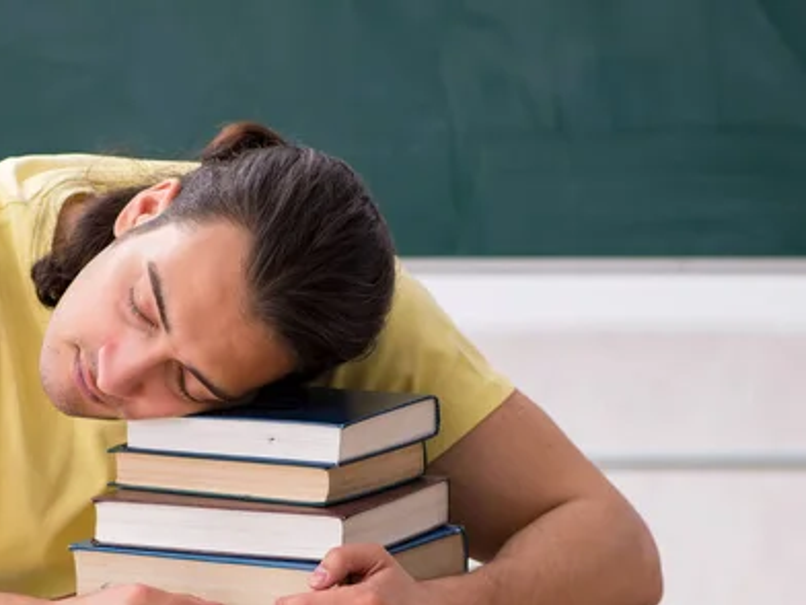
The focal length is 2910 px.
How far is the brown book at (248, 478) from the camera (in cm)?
231.6
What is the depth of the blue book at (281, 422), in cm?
231.5
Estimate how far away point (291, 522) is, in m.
2.303
